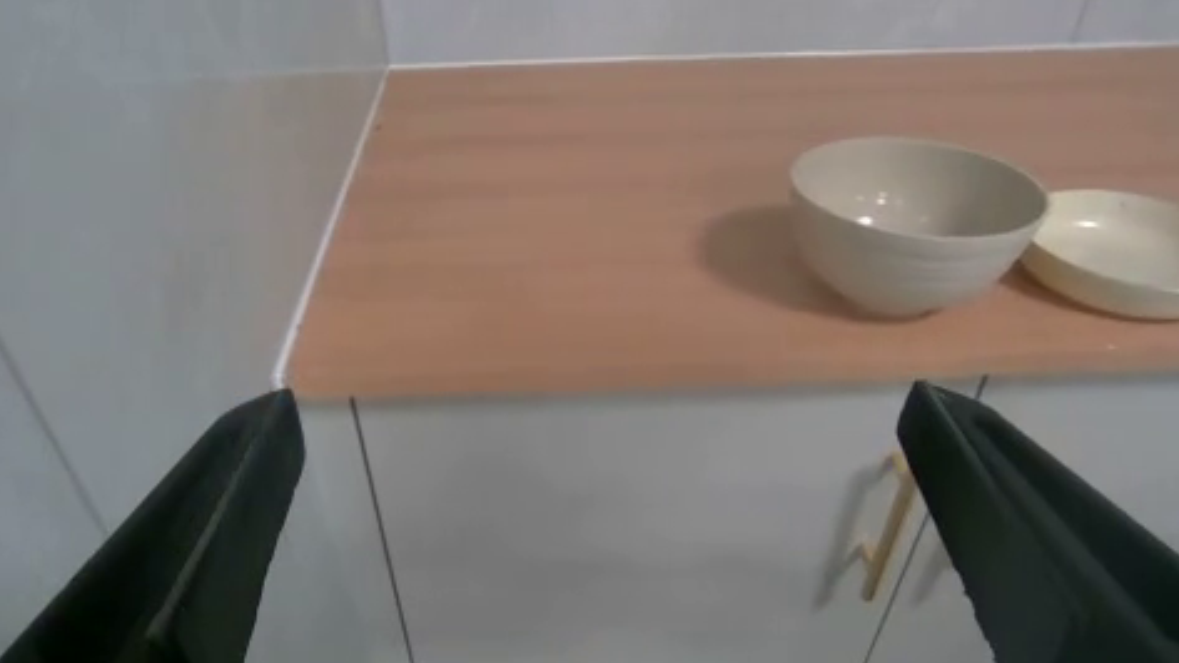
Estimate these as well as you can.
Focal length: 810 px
> Teleop here, how wide is the bowl located at (x=916, y=213) so I can set the jaws in metres? Answer in a sentence.
The width of the bowl located at (x=916, y=213) is 0.137m.
